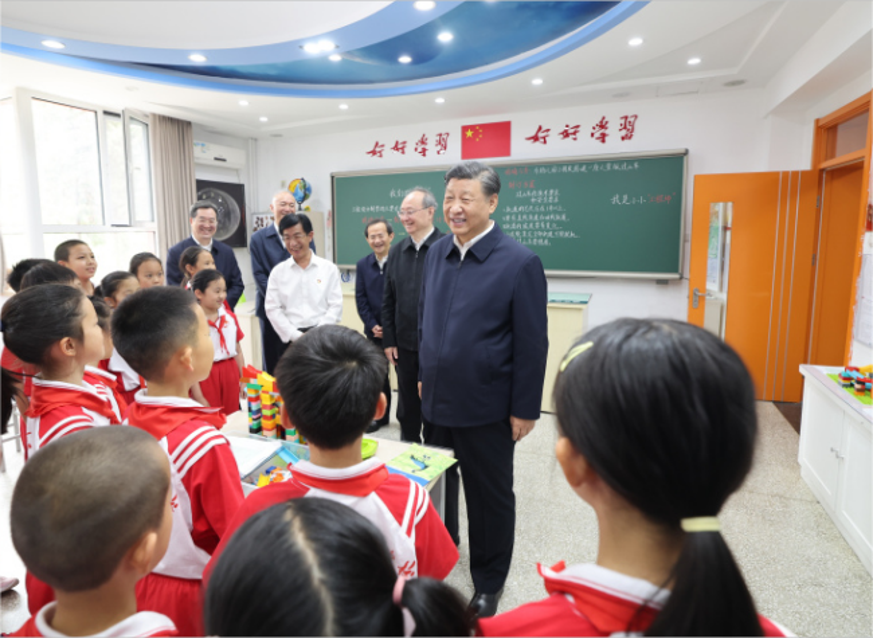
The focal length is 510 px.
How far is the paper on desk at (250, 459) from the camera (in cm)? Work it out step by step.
Edges: (230, 445), (281, 445)
Physical size ≈ 15.0 cm
Apparent size = 281 − 230 = 51 px
Depth = focal length × physical size ÷ apparent size = 510 × 15.0 ÷ 51 = 150.0 cm
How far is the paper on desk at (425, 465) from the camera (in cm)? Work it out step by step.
Edges: (386, 465), (456, 459)
Physical size ≈ 20.6 cm
Apparent size = √((456 − 386)² + (465 − 459)²) = 70 px
Depth = focal length × physical size ÷ apparent size = 510 × 20.6 ÷ 70 = 150.1 cm
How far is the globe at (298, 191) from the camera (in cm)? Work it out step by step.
Edges: (293, 179), (307, 199)
Physical size ≈ 26.7 cm
Apparent size = √((307 − 293)² + (199 − 179)²) = 24 px
Depth = focal length × physical size ÷ apparent size = 510 × 26.7 ÷ 24 = 567.4 cm
